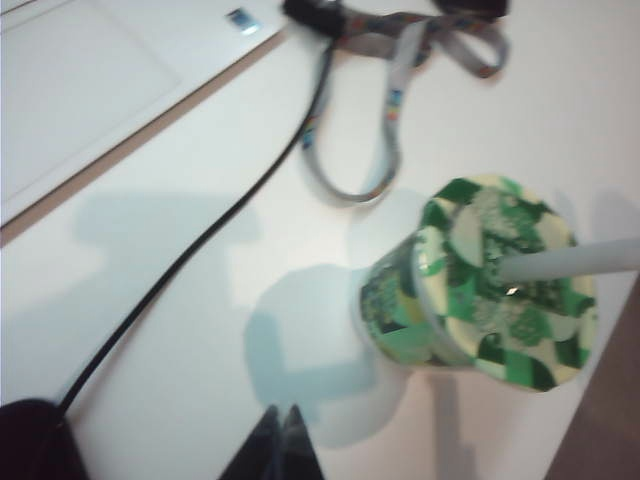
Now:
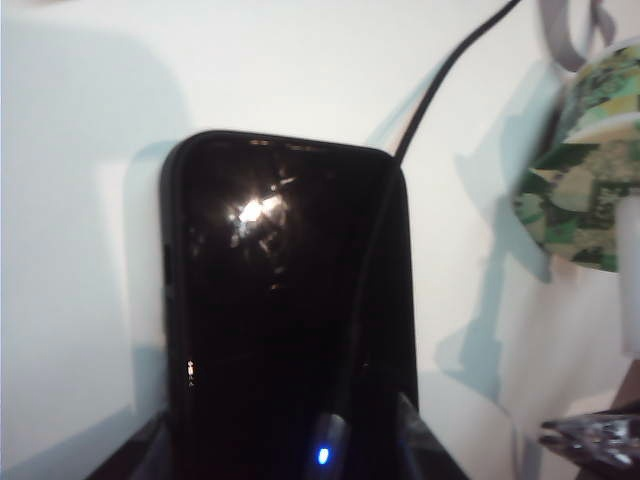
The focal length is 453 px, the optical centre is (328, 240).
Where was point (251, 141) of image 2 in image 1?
out of view
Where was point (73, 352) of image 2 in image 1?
out of view
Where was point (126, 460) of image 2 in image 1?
on the gripper
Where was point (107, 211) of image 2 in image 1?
out of view
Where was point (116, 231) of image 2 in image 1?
out of view
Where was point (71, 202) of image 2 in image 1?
out of view
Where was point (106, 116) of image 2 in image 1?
out of view
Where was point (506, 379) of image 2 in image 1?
out of view
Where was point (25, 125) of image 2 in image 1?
out of view
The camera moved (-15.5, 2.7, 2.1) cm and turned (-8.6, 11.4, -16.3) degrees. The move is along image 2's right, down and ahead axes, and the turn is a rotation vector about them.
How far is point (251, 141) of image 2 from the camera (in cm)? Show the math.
In image 1: out of view, so can't triangulate
Estimated depth: about 11.5 cm
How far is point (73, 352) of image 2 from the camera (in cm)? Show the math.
In image 1: out of view, so can't triangulate
Estimated depth: about 9.9 cm
